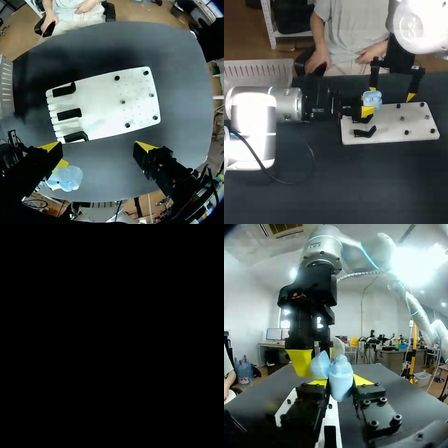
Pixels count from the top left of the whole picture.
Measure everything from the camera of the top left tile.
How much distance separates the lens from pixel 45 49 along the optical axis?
8.62 inches

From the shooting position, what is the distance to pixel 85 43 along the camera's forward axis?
0.227m

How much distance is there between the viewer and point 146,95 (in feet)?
0.809

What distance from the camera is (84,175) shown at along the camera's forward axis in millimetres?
271

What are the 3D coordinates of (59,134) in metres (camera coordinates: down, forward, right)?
(0.065, 0.244, -0.145)

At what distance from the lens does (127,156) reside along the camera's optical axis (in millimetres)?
270

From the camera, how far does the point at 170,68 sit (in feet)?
0.819

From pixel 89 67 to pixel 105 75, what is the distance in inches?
1.88

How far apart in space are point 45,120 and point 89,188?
29.0 cm

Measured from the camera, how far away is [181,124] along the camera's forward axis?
272 millimetres

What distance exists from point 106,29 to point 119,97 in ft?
0.720

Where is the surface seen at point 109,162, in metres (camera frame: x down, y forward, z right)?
(0.150, 0.269, -0.006)

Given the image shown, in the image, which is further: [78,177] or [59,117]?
[59,117]

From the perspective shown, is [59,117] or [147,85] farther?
[147,85]

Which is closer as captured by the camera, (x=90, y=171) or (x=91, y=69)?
(x=91, y=69)

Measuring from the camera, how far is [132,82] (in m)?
0.241

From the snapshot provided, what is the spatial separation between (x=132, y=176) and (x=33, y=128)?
0.368 meters
